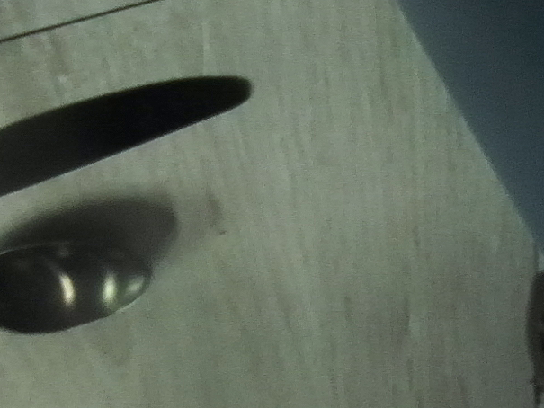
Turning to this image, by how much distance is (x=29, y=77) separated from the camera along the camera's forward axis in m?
0.298

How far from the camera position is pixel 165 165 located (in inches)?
12.76

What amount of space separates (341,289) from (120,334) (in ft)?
0.280

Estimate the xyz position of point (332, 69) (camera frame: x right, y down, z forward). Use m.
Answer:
(0.019, -0.043, 0.317)

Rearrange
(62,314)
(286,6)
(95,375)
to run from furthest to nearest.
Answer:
(95,375)
(62,314)
(286,6)

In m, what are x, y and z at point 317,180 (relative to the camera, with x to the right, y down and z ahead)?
(0.016, -0.008, 0.340)

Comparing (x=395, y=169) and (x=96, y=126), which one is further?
(x=395, y=169)

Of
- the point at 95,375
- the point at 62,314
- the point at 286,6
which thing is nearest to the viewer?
the point at 286,6

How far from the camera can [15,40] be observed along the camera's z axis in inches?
11.44

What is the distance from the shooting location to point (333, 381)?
394 mm

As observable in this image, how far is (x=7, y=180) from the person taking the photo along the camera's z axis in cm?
31.5

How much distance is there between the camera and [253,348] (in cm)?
37.6

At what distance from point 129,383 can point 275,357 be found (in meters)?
0.058

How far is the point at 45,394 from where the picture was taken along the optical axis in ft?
1.203

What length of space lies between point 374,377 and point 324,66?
0.145m

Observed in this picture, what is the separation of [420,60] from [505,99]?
4.96 inches

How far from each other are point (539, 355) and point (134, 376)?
10.62 inches

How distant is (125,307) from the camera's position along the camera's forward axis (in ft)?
1.158

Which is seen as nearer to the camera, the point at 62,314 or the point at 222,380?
the point at 62,314

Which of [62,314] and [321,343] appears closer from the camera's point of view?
[62,314]

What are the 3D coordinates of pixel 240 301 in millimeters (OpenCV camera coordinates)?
(-12, 37, 362)

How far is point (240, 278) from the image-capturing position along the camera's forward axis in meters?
0.356

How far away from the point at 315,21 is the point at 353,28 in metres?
0.013
